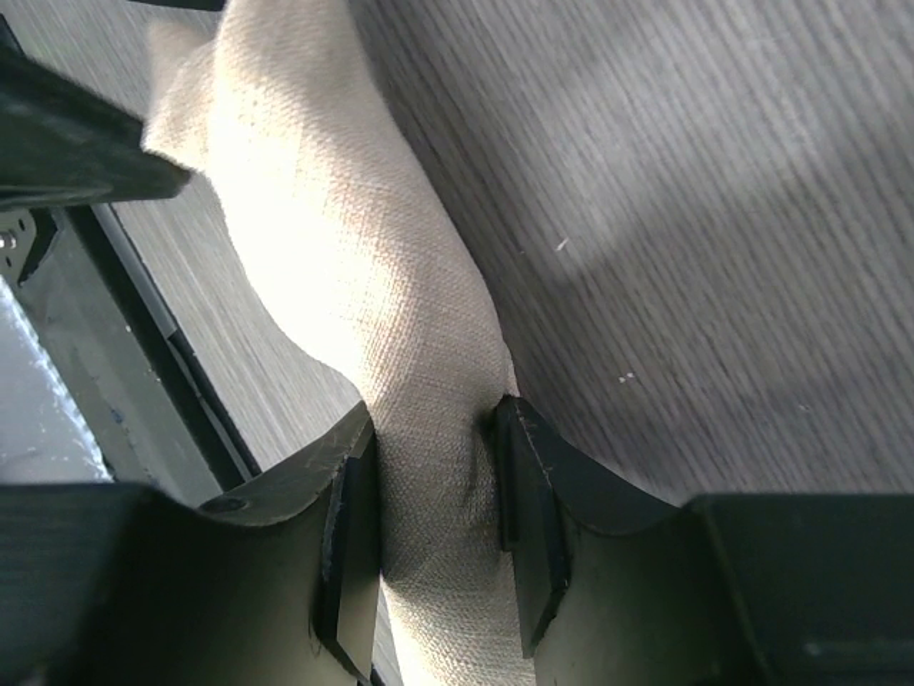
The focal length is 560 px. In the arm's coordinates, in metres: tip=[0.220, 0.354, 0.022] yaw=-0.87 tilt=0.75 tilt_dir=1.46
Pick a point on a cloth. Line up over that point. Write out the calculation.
Cloth: pixel (357, 260)
Where the gripper would land: (472, 393)
Error right in the picture ~ 0.001 m
Error up in the picture ~ 0.046 m
Picture right, in the arm's axes = (cos(yaw), sin(yaw)) = (cos(-0.87), sin(-0.87)) = (0.645, -0.764)
Picture up, in the arm's axes = (-sin(yaw), cos(yaw)) = (0.764, 0.645)
Move = error right * picture right + error up * picture up = 0.001 * (0.645, -0.764) + 0.046 * (0.764, 0.645) = (0.036, 0.029) m
Goal = tip + move = (0.220, 0.354) + (0.036, 0.029) = (0.256, 0.383) m
Length of the move = sqrt(0.036**2 + 0.029**2) = 0.046 m
Already lined up (within 0.02 m)? 0.046 >= 0.02, so no
